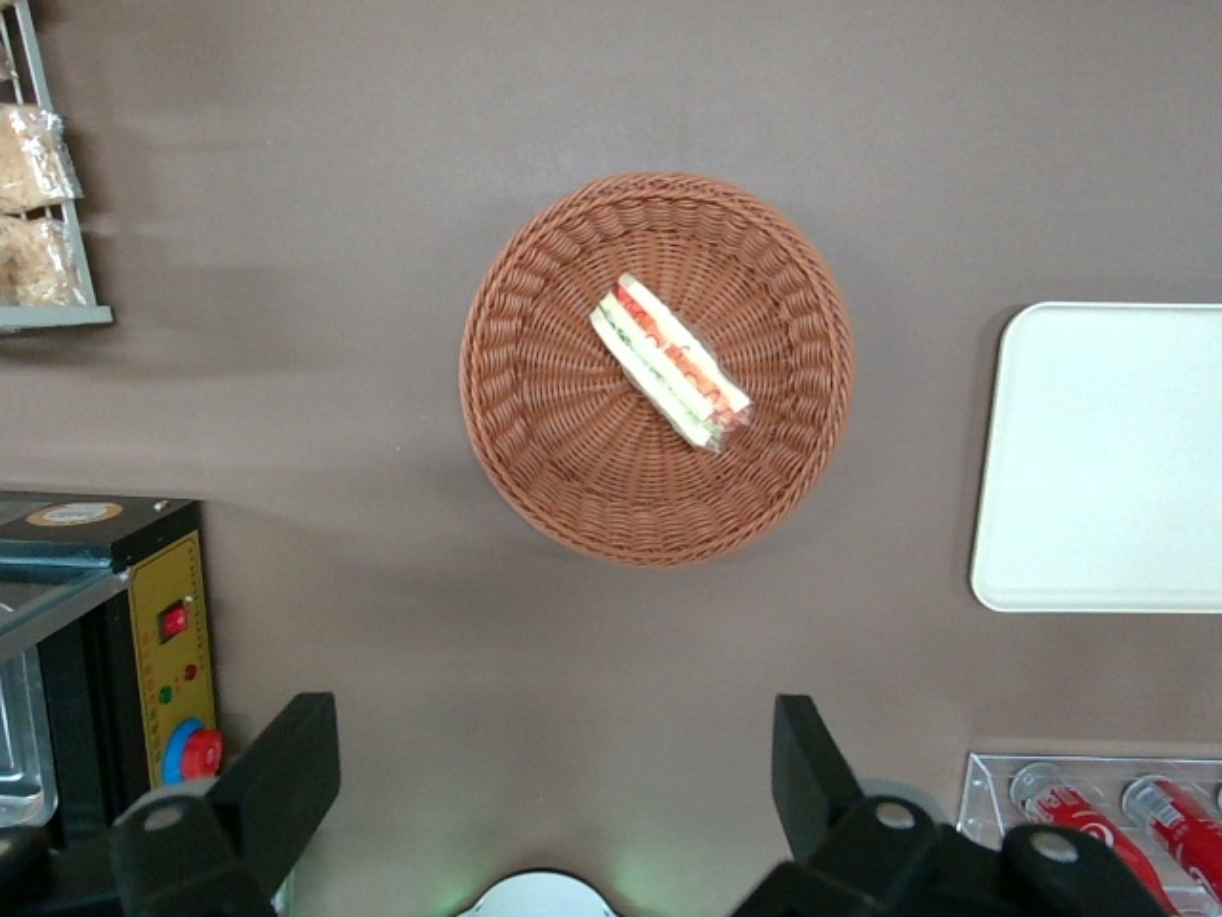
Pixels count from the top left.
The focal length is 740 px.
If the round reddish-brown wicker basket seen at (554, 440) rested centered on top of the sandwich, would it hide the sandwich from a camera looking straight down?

Yes.

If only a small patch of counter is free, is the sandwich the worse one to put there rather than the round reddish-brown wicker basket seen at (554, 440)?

No.

